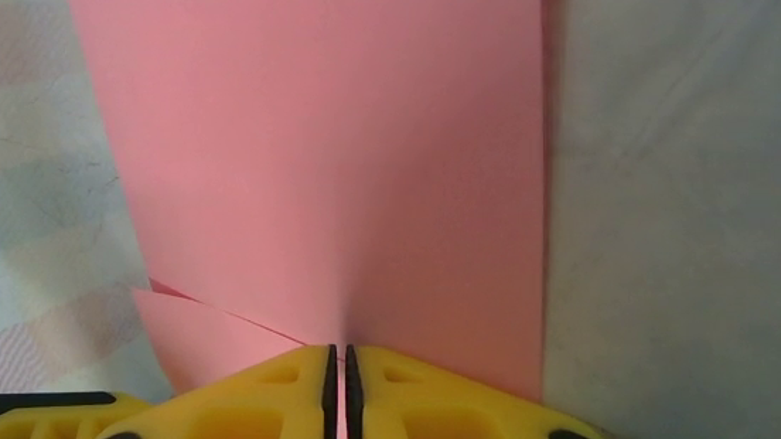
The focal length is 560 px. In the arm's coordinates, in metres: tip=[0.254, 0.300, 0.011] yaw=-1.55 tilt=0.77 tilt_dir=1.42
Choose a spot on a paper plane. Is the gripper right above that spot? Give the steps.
Paper plane: at (341, 77)
Going straight down, the gripper lands at: (350, 367)
Offset right in the image ≈ 0.001 m
Offset up in the image ≈ 0.050 m
Image right, in the arm's axes = (cos(yaw), sin(yaw)) = (cos(-1.55), sin(-1.55)) = (0.021, -1.000)
Image up, in the arm's axes = (-sin(yaw), cos(yaw)) = (1.000, 0.021)
Move = offset right × image right + offset up × image up = 0.001 × (0.021, -1.000) + 0.050 × (1.000, 0.021) = (0.050, 0.000) m
Goal = tip + move = (0.254, 0.300) + (0.050, 0.000) = (0.304, 0.300) m
Length of the move = √(0.050² + 0.000²) = 0.050 m
Lined up (within 0.02 m)? 0.050 ≥ 0.02, so no
